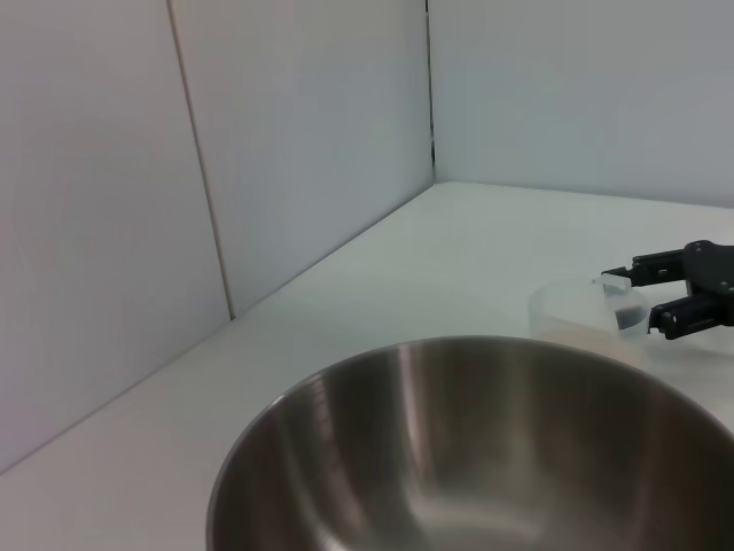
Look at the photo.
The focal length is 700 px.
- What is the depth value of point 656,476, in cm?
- 34.4 cm
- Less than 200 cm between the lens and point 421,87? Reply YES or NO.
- YES
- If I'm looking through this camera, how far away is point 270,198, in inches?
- 24.8 in
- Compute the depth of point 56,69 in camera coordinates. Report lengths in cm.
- 44.1 cm
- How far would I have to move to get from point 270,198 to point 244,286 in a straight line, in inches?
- 3.3 in
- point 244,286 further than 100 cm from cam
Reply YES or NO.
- NO
